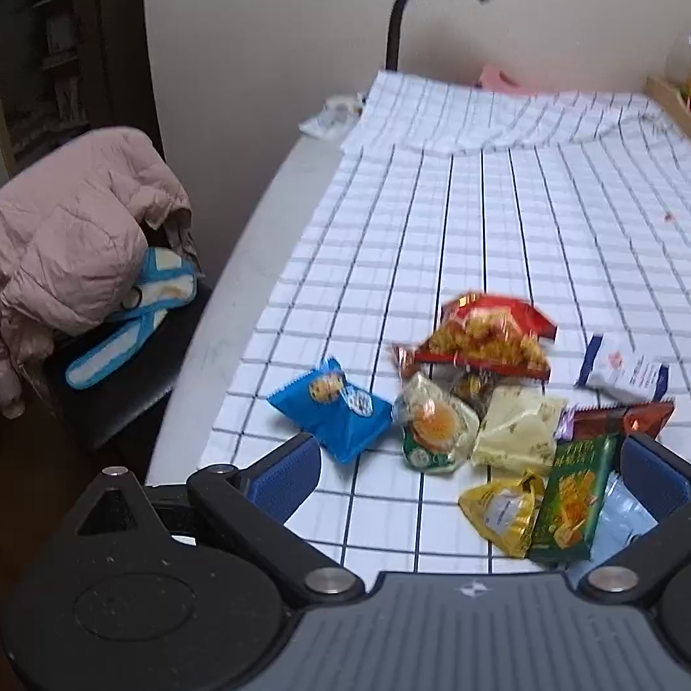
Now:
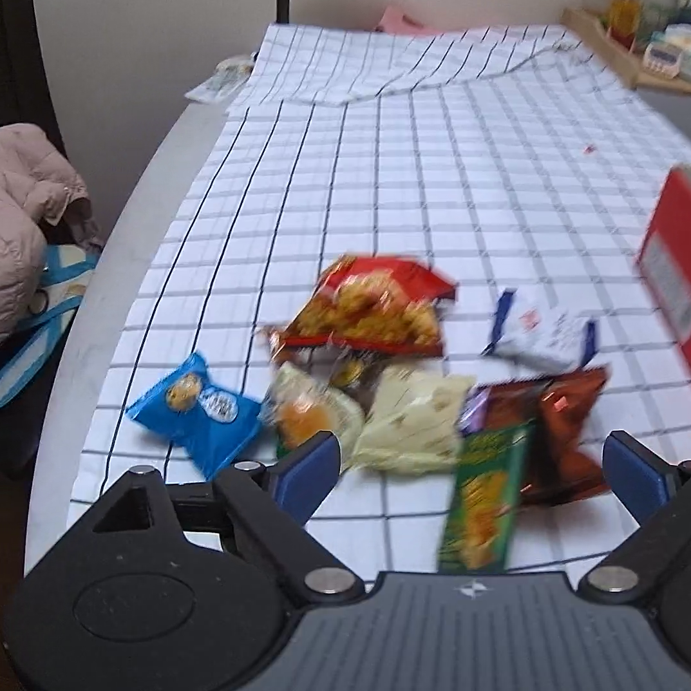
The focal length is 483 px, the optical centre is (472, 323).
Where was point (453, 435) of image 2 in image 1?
[552, 442]
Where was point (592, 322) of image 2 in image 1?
[664, 367]
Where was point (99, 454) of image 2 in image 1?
[230, 433]
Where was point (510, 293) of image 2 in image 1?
[599, 338]
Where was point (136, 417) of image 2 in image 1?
[277, 404]
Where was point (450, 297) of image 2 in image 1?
[550, 336]
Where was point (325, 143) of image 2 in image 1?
[436, 190]
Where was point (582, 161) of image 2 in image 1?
[660, 227]
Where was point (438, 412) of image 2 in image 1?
[544, 422]
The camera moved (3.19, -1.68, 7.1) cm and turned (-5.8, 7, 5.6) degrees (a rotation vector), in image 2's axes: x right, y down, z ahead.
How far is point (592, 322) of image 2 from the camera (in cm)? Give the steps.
Same point in image 1: (664, 367)
Lens distortion: too large to triangulate
Depth by eye ≈ 36.2 cm
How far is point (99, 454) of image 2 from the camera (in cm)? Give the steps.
Same point in image 1: (230, 433)
Lens distortion: too large to triangulate
Depth by eye ≈ 24.4 cm
